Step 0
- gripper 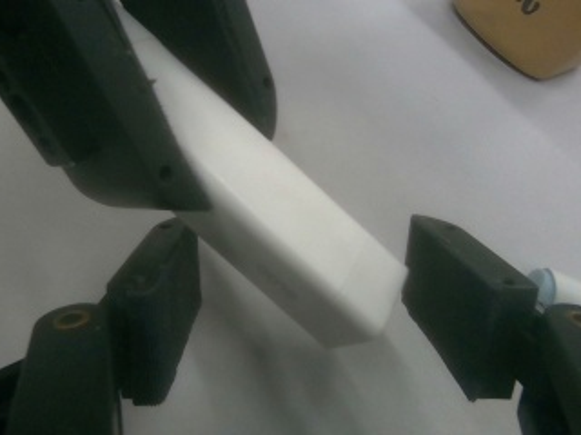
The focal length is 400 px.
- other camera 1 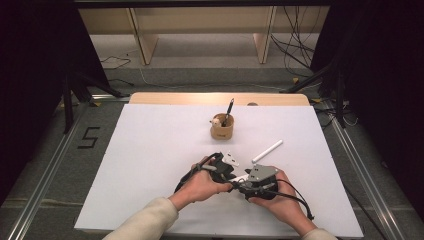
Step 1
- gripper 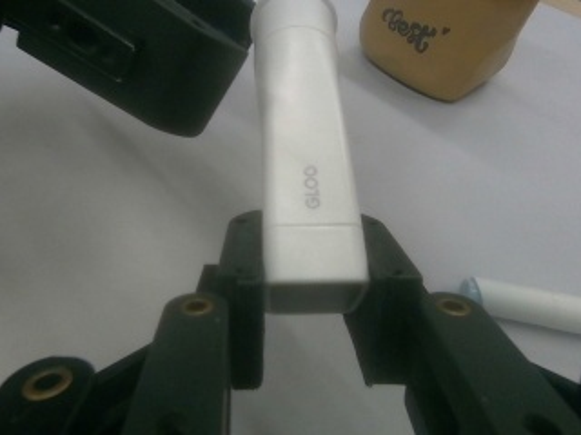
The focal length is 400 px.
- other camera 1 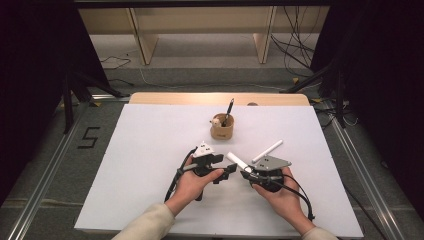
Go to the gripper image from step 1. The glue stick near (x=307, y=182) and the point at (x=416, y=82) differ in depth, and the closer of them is the glue stick near (x=307, y=182).
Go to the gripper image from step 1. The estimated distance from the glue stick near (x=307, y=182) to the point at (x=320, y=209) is 6 mm.
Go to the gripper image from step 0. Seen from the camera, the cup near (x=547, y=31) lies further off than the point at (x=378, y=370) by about 72 mm.
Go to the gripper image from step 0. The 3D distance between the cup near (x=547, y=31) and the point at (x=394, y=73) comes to 72 mm.
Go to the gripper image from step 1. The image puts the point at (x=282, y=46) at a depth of 88 mm.
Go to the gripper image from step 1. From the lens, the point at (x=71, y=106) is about 199 mm away.
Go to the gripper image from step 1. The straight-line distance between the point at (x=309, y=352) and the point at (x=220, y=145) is 106 mm.
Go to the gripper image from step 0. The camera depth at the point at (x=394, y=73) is 184 mm.
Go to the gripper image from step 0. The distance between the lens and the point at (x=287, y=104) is 159 mm.
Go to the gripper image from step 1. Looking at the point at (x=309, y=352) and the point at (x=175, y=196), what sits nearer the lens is the point at (x=309, y=352).
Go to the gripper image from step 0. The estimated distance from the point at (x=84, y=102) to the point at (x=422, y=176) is 132 mm.
